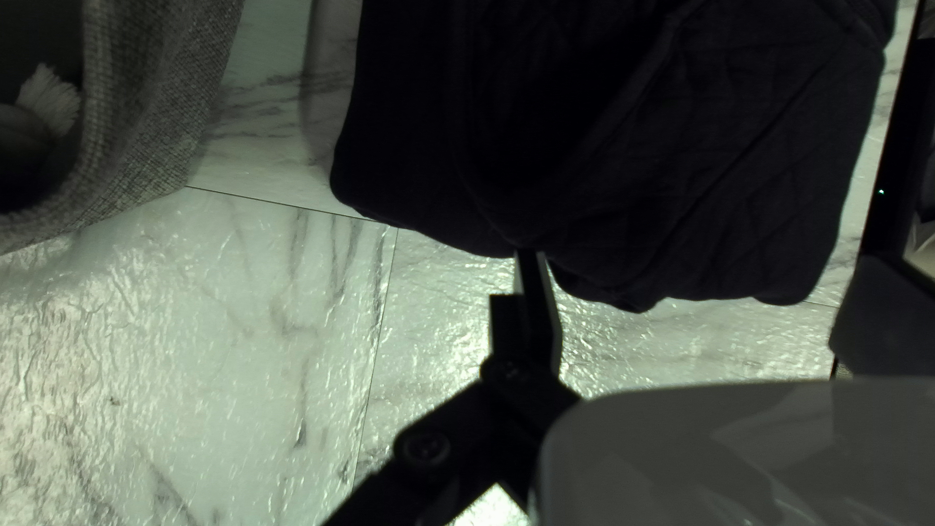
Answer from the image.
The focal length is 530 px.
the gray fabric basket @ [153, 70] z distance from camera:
0.142 metres
